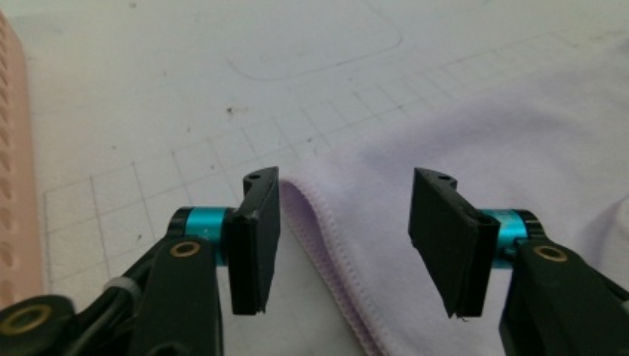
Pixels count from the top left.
### How far from the camera would you say the point at <215, 119> is?
Options: 10.9 cm | 18.7 cm
18.7 cm

### In three-dimensional space, how far apart are the point at <178, 52> and the point at <426, 252>?
Options: 9.9 cm | 21.5 cm | 2.1 cm | 4.5 cm
21.5 cm

### Does the point at <208, 162> sit beyond the 13 cm mark from the camera?
Options: Yes | No
Yes

### The point at <417, 67>: how much farther than the point at <393, 192>?
Options: 7.9 cm | 14.4 cm
7.9 cm

